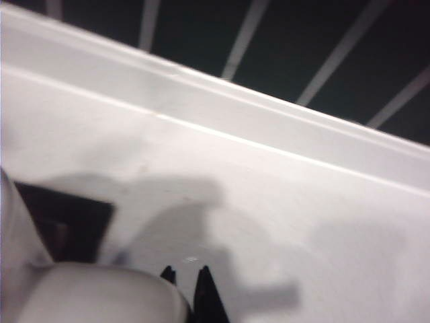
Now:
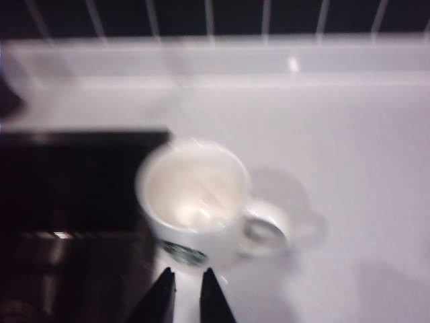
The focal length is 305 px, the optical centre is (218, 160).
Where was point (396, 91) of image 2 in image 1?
out of view
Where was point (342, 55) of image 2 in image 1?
[388, 166]
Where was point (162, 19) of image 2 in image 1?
[160, 31]
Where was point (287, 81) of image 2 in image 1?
[304, 170]
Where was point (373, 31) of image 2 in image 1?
out of view
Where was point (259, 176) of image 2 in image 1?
out of view
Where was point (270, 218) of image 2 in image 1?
out of view
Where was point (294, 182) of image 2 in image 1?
out of view
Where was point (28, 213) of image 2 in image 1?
out of view
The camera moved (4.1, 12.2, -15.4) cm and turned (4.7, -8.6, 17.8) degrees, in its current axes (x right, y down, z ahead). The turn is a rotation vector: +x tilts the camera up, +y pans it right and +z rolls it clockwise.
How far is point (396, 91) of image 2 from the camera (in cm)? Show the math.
Match in image 1: out of view, so can't triangulate
Depth by eye ≈ 45.5 cm
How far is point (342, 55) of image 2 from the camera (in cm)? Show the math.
Match in image 1: (388, 166)
Lens distortion: small
With the camera's turn undone = (388, 166) rotated by (-4.7, 8.6, -17.8) degrees = (450, 127)
Parallax in x = 450 - 342 = 108 px
Pixels from centre = 450 - 218 = 232 px
Depth = (focal length · move right - pixels from centre · move ahead) / parallax = (305 · 4.1 - 232 · (-15.4)) / 108 = (1250.5 - (-3572.8)) / 108 = 4823.3 / 108 = 44.7 cm
